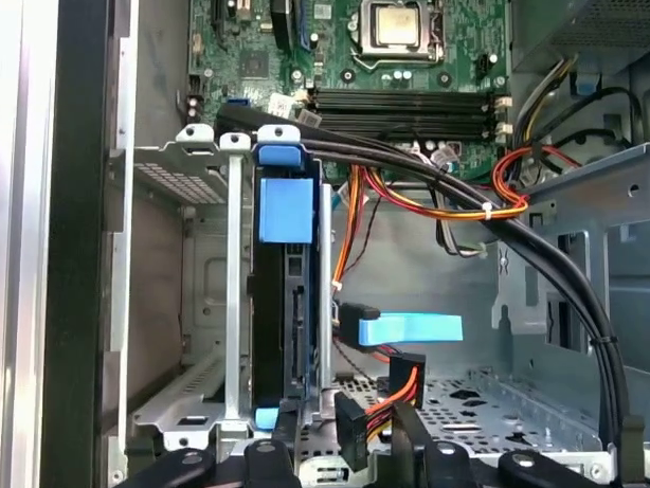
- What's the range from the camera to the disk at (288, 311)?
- ~6.7in.
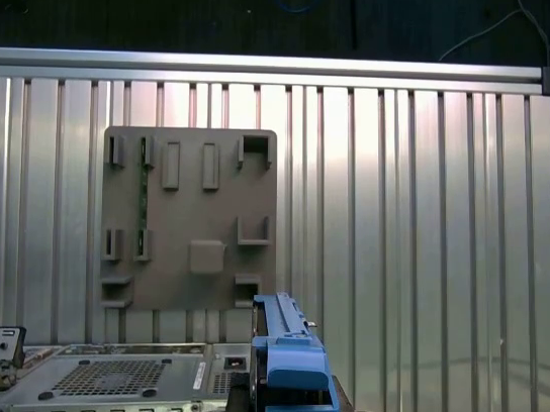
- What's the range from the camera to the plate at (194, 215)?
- ~18.5in.
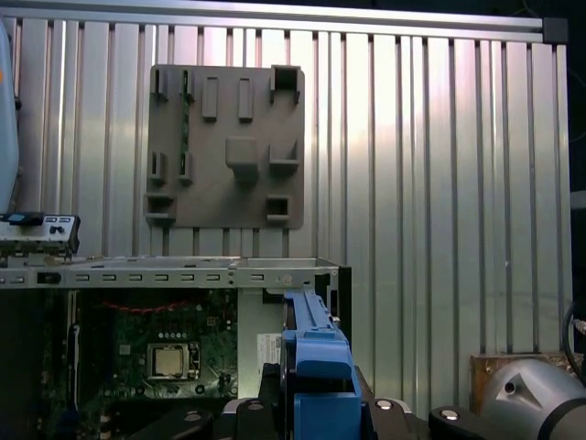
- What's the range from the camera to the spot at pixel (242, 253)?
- ~19.0in.
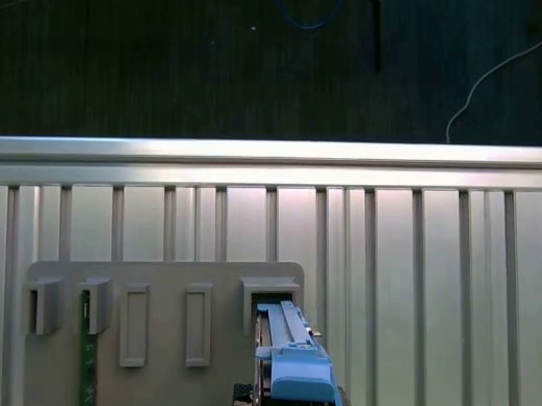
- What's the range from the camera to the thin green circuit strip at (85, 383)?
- ~11.0in.
